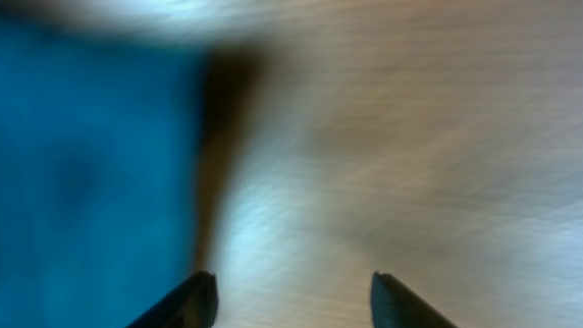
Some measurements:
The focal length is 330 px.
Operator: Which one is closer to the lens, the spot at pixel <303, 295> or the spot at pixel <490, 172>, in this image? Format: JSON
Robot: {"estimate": "spot at pixel <490, 172>"}
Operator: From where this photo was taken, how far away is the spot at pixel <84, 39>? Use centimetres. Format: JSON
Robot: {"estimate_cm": 12}
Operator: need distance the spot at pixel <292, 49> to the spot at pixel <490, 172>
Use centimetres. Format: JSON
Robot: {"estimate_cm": 7}
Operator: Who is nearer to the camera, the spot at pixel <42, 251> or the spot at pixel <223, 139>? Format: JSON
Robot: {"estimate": "spot at pixel <223, 139>"}
